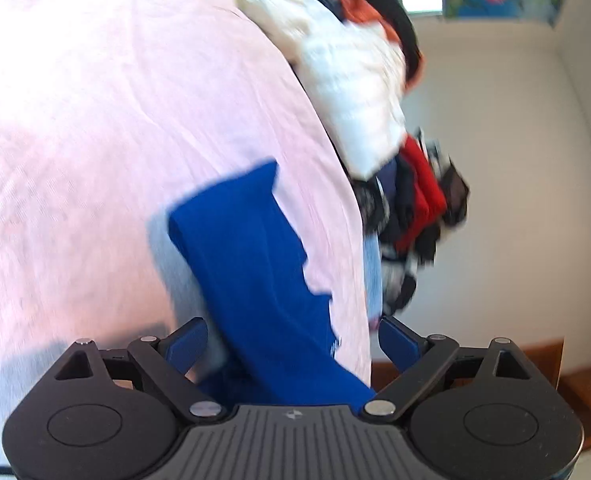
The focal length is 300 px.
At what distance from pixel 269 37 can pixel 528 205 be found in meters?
2.40

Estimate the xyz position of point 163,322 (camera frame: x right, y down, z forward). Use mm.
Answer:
(-73, 45, 148)

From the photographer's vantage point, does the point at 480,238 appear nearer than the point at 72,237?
No

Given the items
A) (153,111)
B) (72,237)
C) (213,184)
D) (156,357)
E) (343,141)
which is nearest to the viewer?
(156,357)

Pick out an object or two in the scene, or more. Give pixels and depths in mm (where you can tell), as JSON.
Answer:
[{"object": "pink sheet", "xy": [99, 145], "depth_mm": 117}, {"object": "blue garment", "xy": [253, 264]}]

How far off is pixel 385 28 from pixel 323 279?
1.868 ft

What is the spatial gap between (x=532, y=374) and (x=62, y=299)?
173mm

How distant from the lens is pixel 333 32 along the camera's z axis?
41.0 cm

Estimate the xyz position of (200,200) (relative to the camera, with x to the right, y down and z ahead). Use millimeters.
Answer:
(-59, -25, 177)

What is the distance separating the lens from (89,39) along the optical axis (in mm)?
103

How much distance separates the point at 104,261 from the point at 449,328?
2.47 metres

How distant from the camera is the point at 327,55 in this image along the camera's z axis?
419 millimetres

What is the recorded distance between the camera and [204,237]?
0.17m

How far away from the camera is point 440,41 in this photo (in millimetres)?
1910

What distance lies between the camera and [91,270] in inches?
4.35

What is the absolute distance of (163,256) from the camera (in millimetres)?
155

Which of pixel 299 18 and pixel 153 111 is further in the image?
pixel 299 18

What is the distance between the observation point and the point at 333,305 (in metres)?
0.43
